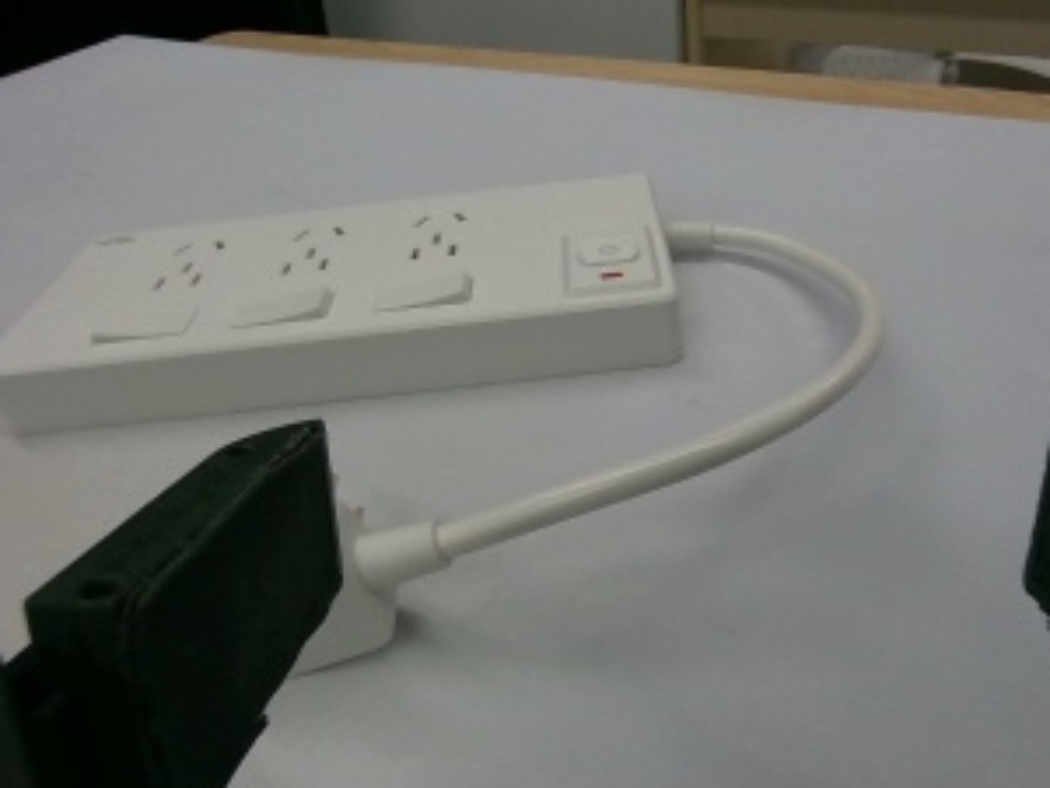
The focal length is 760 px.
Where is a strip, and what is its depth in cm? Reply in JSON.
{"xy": [344, 295], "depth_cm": 23.8}
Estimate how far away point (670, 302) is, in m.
0.224
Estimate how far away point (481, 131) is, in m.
0.397
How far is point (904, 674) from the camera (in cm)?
15.3
